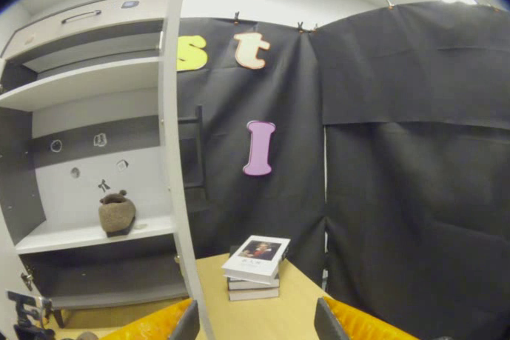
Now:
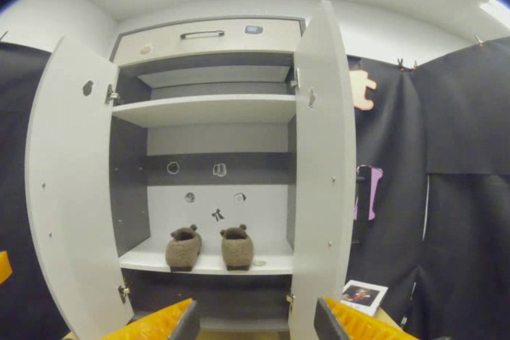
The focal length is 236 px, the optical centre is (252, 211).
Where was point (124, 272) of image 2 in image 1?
[22, 258]
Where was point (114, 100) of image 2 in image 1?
out of view
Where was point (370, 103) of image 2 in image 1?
[261, 62]
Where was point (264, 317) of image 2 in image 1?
[160, 283]
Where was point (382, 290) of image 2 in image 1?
[283, 242]
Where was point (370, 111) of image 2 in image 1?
[261, 70]
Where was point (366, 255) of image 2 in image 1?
[261, 209]
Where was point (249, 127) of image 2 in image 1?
[126, 94]
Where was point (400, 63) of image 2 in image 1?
[299, 25]
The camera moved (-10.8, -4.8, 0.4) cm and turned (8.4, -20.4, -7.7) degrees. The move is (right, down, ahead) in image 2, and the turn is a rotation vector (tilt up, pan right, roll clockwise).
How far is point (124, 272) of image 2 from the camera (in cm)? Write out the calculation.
Same point in image 1: (22, 258)
Lens distortion: too large to triangulate
Depth by eye ≈ 57.8 cm
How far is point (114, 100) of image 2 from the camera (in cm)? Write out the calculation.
Same point in image 1: out of view, so can't triangulate
Depth by eye ≈ 47.0 cm
